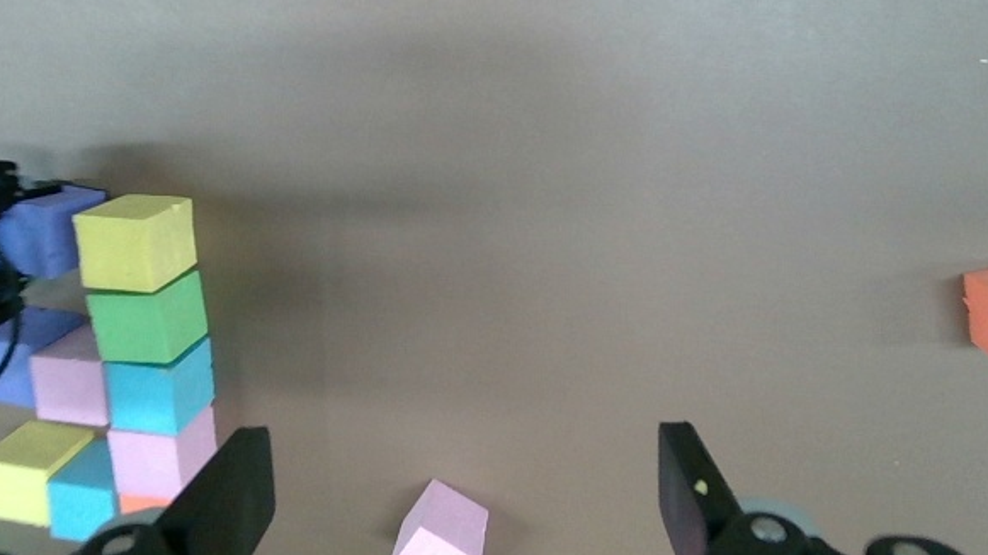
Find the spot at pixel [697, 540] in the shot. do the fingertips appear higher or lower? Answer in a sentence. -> In the shot, the fingertips appear higher than the spot at pixel [697, 540].
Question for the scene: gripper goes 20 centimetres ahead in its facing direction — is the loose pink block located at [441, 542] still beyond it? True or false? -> true
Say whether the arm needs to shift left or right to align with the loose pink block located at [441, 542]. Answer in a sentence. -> To grasp the loose pink block located at [441, 542], the jaws have to slide left.
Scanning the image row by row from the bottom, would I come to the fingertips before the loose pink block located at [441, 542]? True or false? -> False.
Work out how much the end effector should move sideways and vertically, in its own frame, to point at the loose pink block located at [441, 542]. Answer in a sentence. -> In the end effector's frame, pointing the fingers straight at the loose pink block located at [441, 542] calls for a shift of 4.3 centimetres to the left and 26.6 centimetres down.
